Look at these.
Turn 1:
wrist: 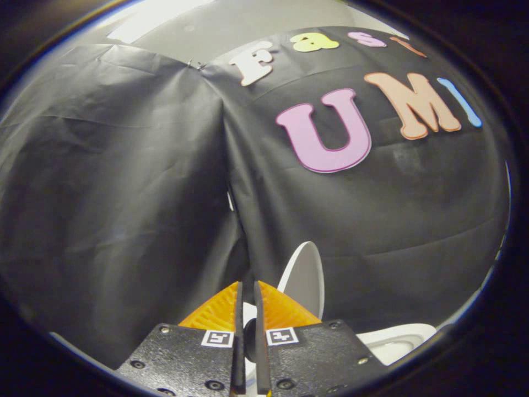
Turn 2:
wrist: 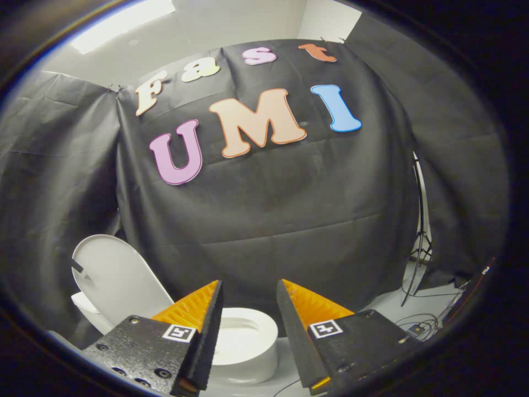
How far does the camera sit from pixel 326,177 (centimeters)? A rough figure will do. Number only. 62
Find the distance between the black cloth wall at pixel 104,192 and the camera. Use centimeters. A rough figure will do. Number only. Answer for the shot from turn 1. 29
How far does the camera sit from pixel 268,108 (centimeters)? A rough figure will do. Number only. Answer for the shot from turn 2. 63
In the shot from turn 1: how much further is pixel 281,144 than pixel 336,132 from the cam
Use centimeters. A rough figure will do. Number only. 9
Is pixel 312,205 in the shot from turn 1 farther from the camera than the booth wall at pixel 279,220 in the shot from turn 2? no
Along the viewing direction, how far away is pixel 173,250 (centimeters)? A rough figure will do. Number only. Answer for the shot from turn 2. 66
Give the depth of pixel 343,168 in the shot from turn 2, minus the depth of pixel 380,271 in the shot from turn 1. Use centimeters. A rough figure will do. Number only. 22
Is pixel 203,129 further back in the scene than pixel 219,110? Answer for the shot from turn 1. no
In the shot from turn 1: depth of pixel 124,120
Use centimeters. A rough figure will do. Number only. 38
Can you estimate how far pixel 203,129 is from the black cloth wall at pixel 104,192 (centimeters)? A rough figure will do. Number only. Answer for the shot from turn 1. 44
